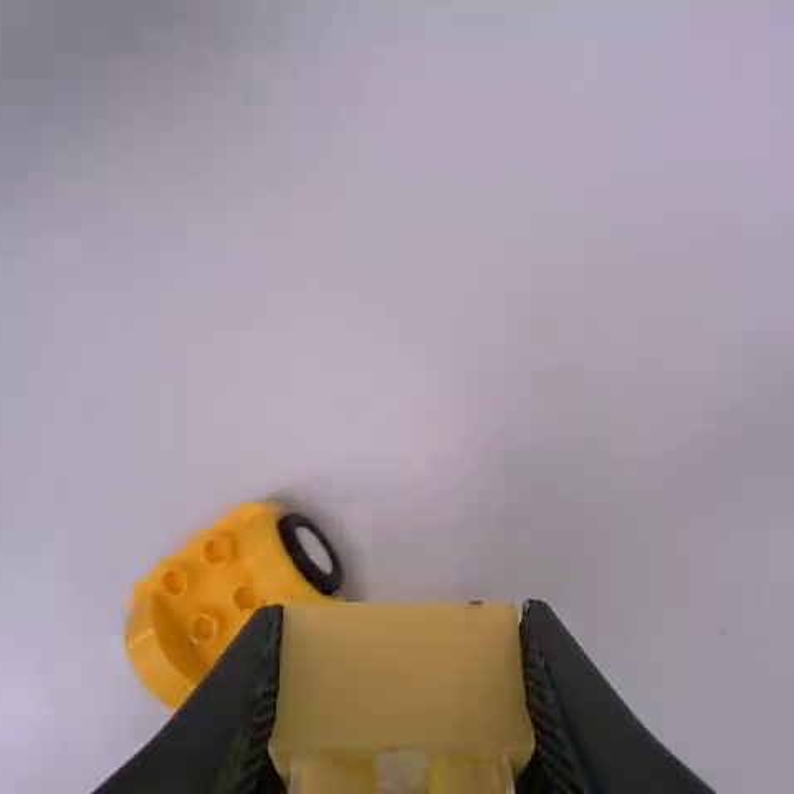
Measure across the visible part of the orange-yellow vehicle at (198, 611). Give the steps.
Actual span: about 6.2 cm
Opposite edges: (130, 657), (320, 531)
Span in pixels = sqrt((320 - 130)^2 + (657 - 531)^2) = 228 px
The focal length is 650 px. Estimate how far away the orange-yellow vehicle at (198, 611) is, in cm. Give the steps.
Distance = focal length * actual span / span in pixels = 650 * 6.2 / 228 = 17.7 cm
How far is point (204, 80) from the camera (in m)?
0.217
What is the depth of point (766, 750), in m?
0.178
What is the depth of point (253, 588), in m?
0.178
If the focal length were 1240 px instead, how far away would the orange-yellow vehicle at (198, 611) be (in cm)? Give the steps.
Distance = focal length * actual span / span in pixels = 1240 * 6.2 / 228 = 33.7 cm
